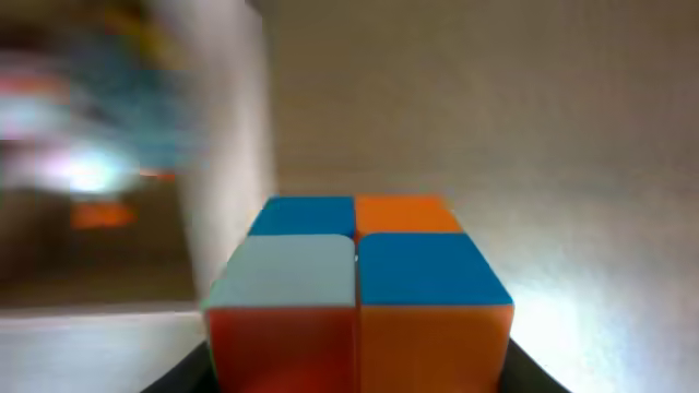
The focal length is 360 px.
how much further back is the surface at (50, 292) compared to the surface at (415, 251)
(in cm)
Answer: Approx. 15.6 cm
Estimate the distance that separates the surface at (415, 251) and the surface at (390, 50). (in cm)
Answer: Approx. 20.8 cm
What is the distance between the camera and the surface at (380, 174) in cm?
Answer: Approx. 26.3 cm
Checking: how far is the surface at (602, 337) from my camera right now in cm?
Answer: Approx. 27.4 cm
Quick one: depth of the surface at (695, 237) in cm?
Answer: Approx. 25.6 cm
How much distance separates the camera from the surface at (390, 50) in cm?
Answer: Approx. 24.7 cm
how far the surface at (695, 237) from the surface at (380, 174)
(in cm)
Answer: Approx. 23.4 cm
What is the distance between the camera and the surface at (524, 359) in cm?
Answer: Approx. 6.5 cm
